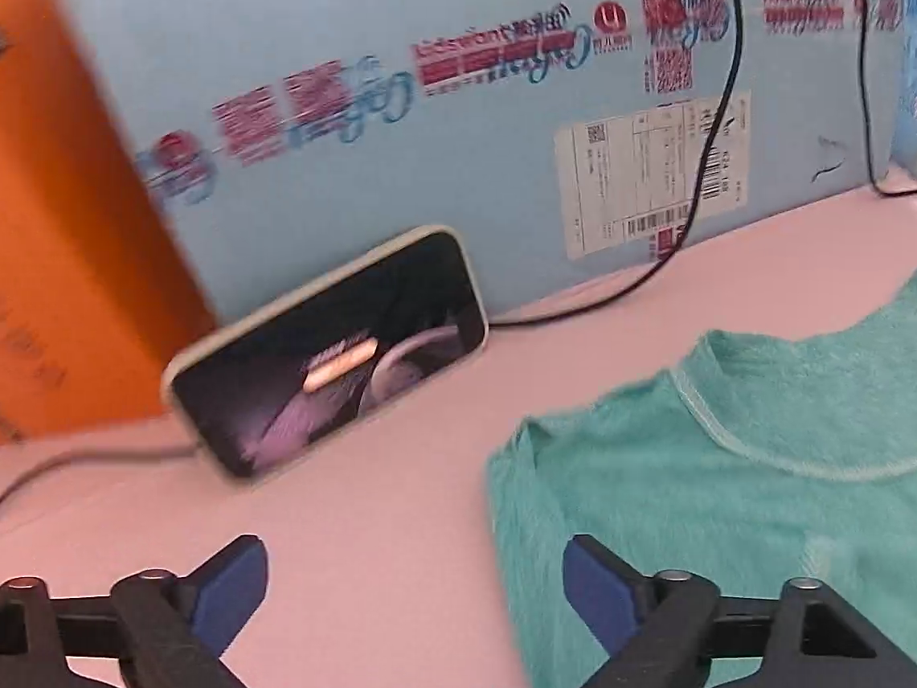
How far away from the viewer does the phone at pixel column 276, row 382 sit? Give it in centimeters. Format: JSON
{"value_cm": 26.3}
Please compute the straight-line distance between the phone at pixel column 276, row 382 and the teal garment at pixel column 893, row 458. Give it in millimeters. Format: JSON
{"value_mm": 278}
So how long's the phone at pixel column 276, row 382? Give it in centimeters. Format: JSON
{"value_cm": 14.8}
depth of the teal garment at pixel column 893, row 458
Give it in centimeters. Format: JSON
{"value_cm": 19.7}
